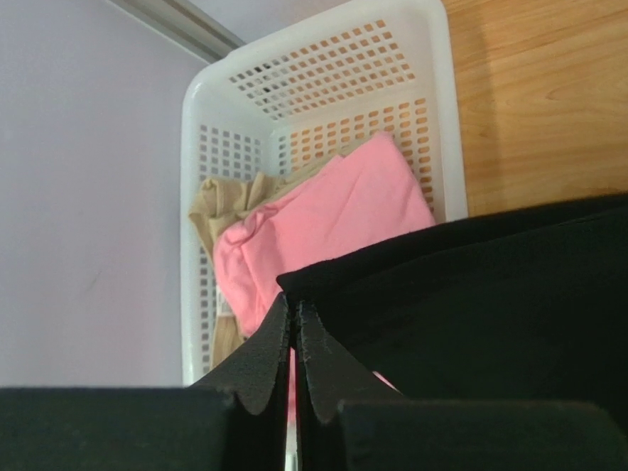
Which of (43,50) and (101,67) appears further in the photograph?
(101,67)

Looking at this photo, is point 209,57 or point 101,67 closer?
point 101,67

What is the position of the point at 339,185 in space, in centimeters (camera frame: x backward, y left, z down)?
(-43.6, -2.3, -4.7)

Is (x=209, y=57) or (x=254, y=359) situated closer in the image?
(x=254, y=359)

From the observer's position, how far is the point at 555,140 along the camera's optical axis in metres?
0.384

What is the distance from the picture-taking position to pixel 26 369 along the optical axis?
321 millimetres

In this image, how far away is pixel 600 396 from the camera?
0.321m

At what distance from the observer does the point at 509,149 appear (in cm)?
40.1

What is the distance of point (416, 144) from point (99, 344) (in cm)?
32.9

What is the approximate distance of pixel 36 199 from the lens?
13.43 inches

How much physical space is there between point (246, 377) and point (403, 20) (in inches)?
13.82

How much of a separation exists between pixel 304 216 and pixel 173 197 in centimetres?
13.5

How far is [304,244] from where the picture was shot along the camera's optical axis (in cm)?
44.8

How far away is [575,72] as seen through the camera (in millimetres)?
383

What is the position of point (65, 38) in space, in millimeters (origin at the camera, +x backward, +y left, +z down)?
(-376, 207, -164)

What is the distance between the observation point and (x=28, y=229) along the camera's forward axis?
1.093 feet

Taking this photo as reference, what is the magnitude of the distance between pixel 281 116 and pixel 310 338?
16.92 inches

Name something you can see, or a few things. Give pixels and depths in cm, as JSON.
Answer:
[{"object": "black cloth", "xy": [560, 305], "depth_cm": 33.0}, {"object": "white basket", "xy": [315, 86], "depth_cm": 45.4}]
